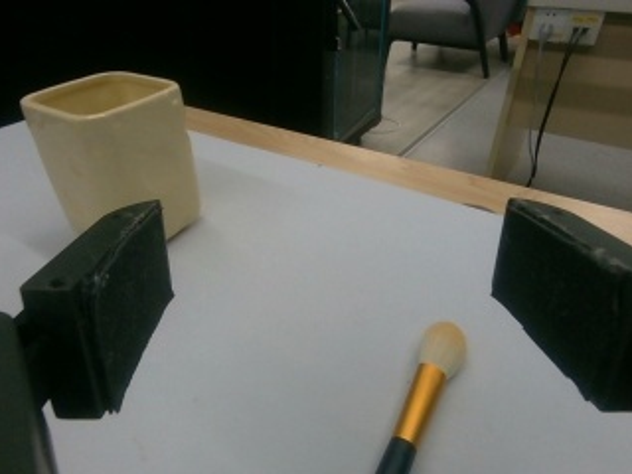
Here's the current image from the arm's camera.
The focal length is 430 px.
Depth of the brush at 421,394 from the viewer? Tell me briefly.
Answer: About 8.2 inches.
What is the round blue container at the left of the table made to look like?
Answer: The container at the left is cream-coloured and squarish with rounded corners, not round and blue.
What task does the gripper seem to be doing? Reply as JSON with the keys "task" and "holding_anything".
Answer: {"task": "reaching toward a makeup brush on a table, likely to pick it up", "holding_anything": false}
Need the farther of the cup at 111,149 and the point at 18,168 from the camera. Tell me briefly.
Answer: That's the point at 18,168.
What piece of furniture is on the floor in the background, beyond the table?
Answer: A grey chair
